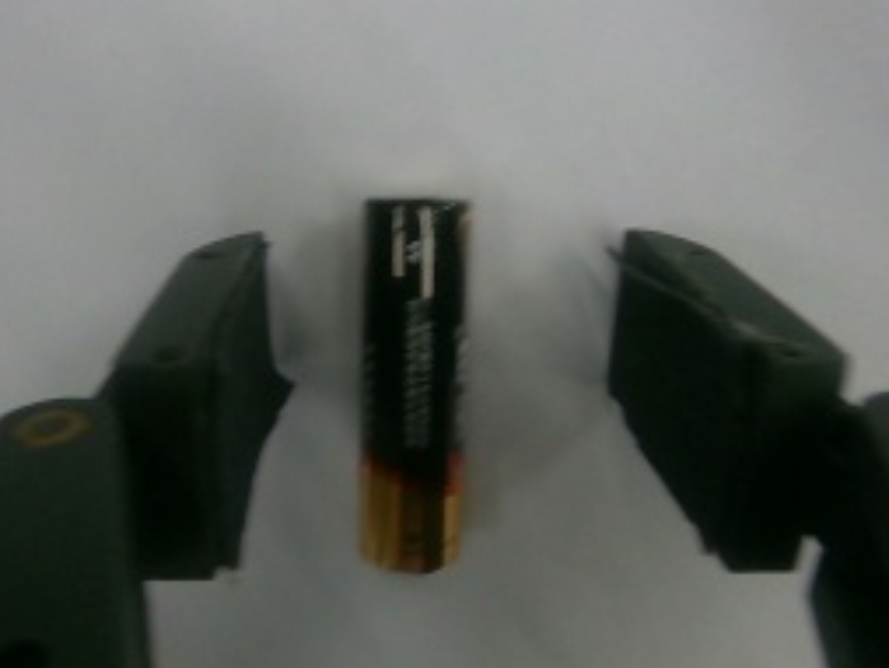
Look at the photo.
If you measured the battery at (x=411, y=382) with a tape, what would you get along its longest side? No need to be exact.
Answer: close to 51 mm
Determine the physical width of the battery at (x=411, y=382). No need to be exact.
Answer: Just about 13 mm.
